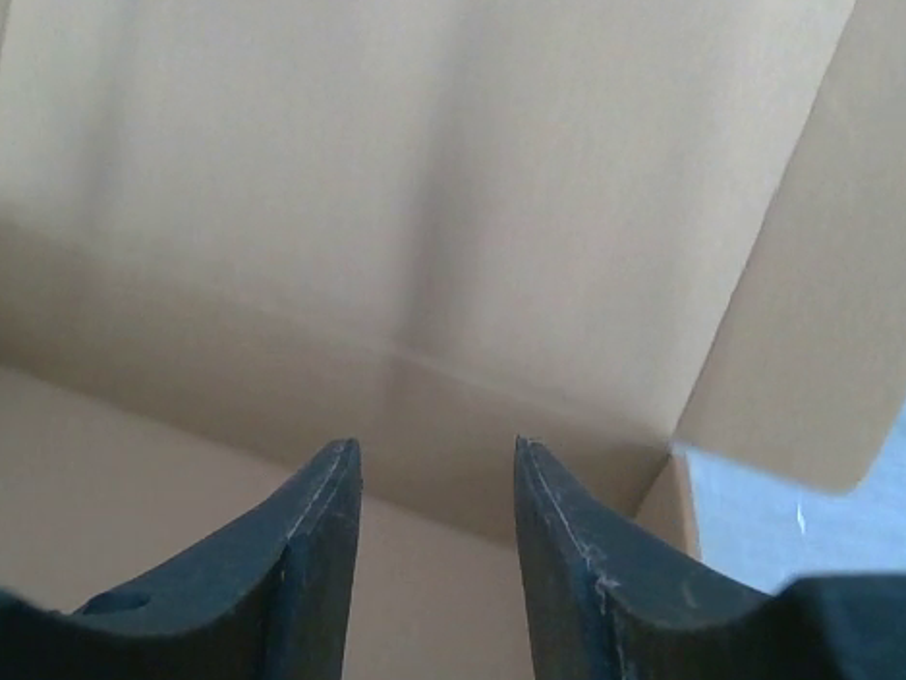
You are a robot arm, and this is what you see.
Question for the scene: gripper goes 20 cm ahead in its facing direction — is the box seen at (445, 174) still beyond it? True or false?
false
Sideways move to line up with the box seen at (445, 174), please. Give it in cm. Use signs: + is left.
-0.3
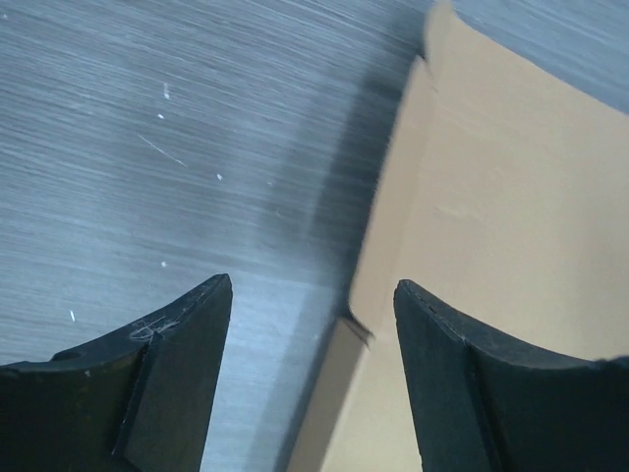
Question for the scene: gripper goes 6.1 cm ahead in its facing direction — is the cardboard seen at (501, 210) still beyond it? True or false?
true
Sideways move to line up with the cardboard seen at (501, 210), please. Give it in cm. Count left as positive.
-16.0
